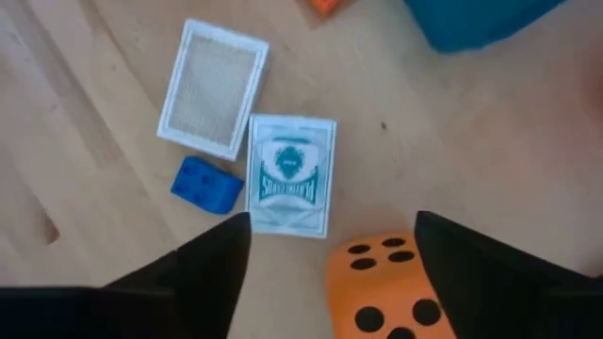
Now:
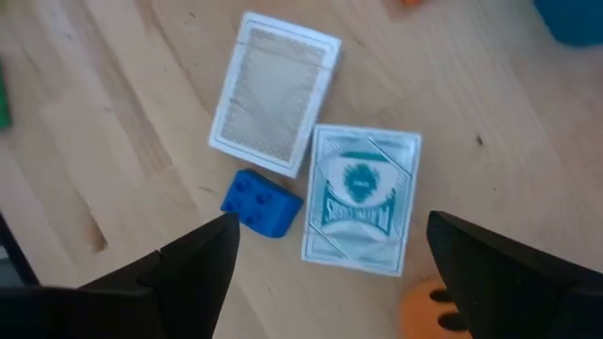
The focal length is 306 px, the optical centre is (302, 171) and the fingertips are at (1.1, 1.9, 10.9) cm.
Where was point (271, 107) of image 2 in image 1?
[212, 100]
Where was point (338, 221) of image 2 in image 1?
[273, 195]
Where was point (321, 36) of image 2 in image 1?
[252, 40]
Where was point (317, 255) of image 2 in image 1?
[258, 226]
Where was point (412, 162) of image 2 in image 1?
[330, 143]
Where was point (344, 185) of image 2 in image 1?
[276, 165]
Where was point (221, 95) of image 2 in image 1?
[168, 91]
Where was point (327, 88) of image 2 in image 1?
[259, 84]
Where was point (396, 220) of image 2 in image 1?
[320, 192]
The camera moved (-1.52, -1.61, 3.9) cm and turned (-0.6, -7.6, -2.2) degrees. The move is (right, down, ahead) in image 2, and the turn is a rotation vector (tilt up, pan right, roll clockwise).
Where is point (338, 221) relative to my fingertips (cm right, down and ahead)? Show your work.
In image 1: (273, 195)
Lens distortion: small
Corrected for the turn = (273, 195) rotated by (0.6, 7.6, 2.2) degrees = (313, 191)
Parallax in y = 191 - 221 = -30 px
Pixels from centre = 191 - 171 = 20 px
Depth = (focal length × move down - pixels from centre × move ahead) / parallax = (306 × (-1.61) - 20 × 3.9) / (-30) = (-492.66 - 78) / (-30) = -570.66 / (-30) = 19.0 cm
Right of the camera = (x - centre x) × depth / focal length = (338 - 302) × 19.0 / 306 = 2.2 cm
Down from the camera = (y - centre y) × depth / focal length = (221 - 171) × 19.0 / 306 = 3.1 cm
Offset = (right, down, depth) - fingertips = (2.2, 3.1, 19.0) - (1.1, 1.9, 10.9) = (1.1, 1.2, 8.1) cm
Between the fingers? no
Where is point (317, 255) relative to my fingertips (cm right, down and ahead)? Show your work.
In image 1: (258, 226)
Lens distortion: small
Corrected for the turn = (258, 226) rotated by (0.6, 7.6, 2.2) degrees = (297, 221)
Parallax in y = 221 - 255 = -34 px
Pixels from centre = 221 - 171 = 50 px
Depth = (focal length × move down - pixels from centre × move ahead) / parallax = (306 × (-1.61) - 50 × 3.9) / (-34) = (-492.66 - 195) / (-34) = -687.66 / (-34) = 20.2 cm
Right of the camera = (x - centre x) × depth / focal length = (317 - 302) × 20.2 / 306 = 1.0 cm
Down from the camera = (y - centre y) × depth / focal length = (255 - 171) × 20.2 / 306 = 5.5 cm
Offset = (right, down, depth) - fingertips = (1.0, 5.5, 20.2) - (1.1, 1.9, 10.9) = (-0.1, 3.6, 9.3) cm
Between the fingers? no
